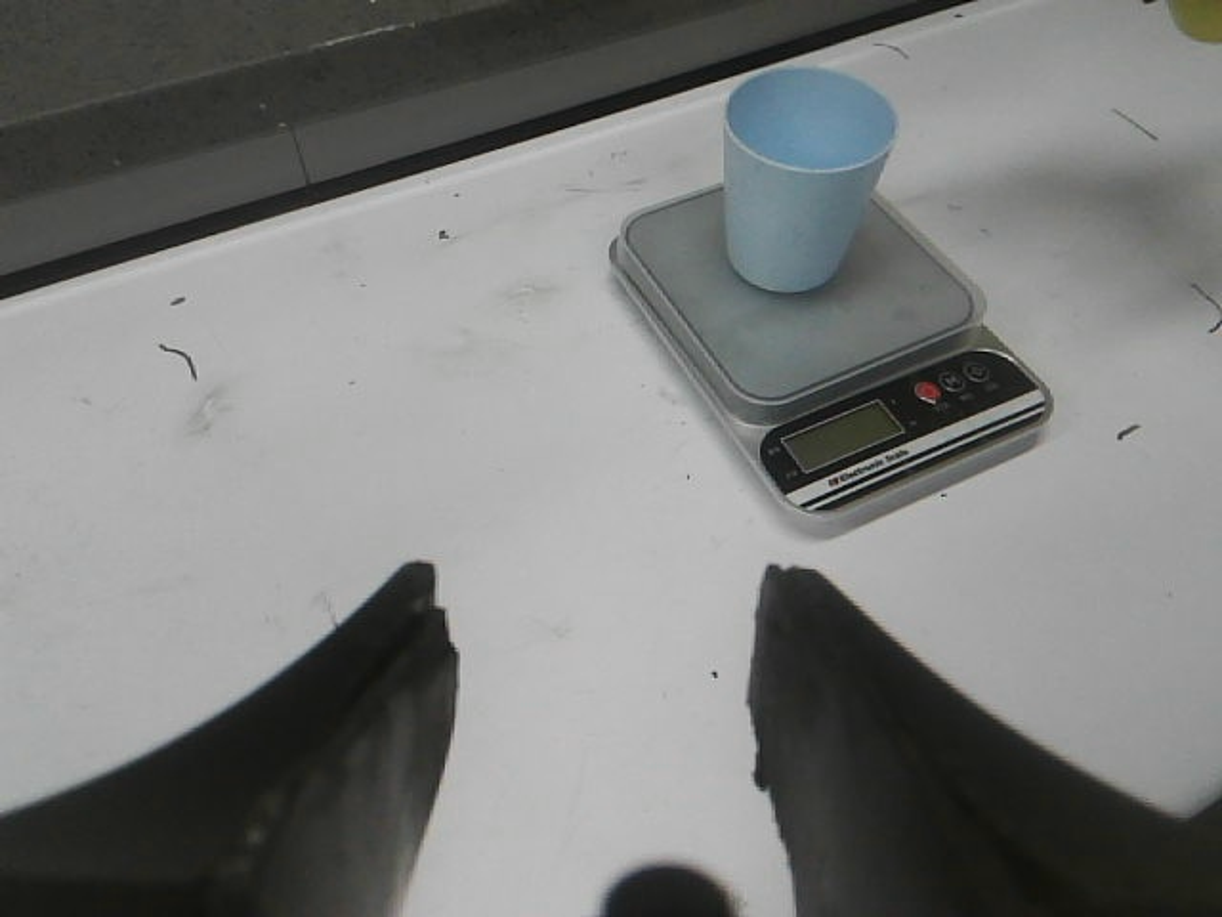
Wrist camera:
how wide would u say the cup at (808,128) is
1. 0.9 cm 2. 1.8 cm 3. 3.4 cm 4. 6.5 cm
4.
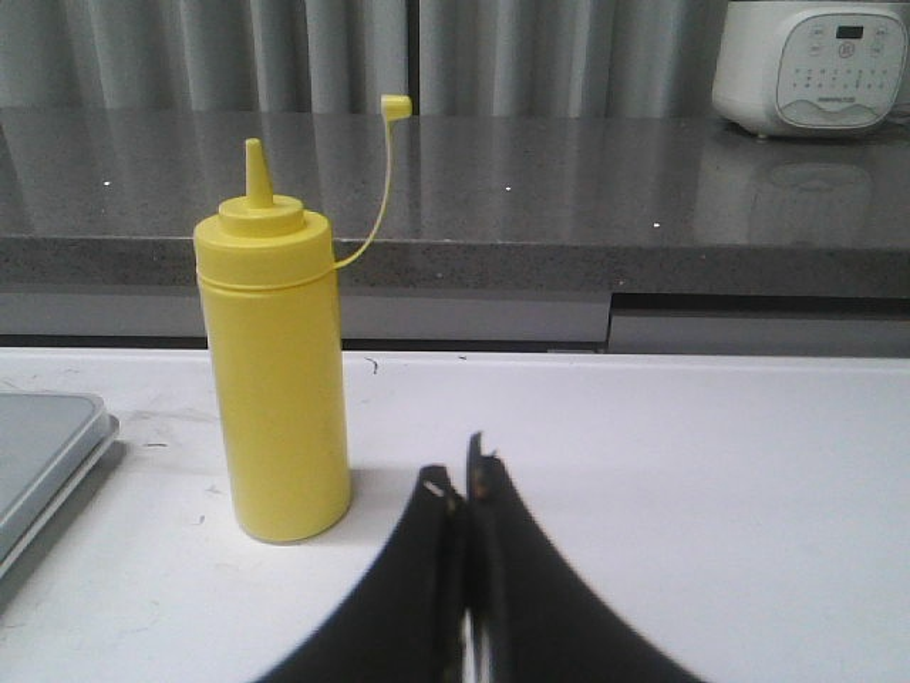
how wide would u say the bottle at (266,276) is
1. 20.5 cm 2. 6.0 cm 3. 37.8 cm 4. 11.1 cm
2.
